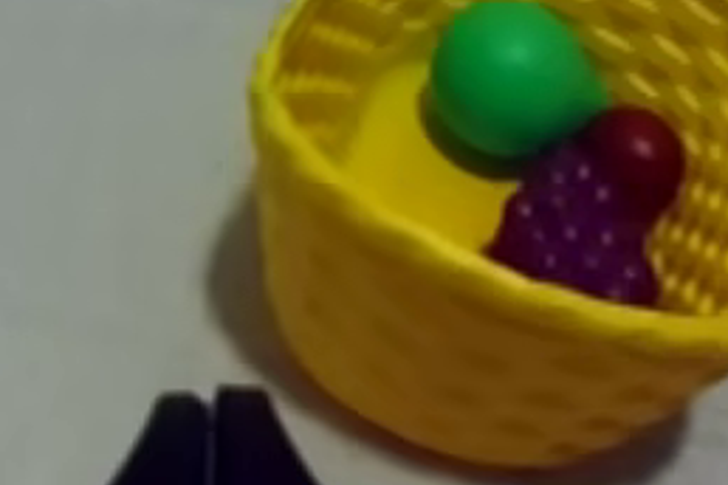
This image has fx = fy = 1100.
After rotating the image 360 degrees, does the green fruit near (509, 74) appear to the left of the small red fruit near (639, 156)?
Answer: yes
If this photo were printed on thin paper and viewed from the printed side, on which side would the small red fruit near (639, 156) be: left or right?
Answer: right
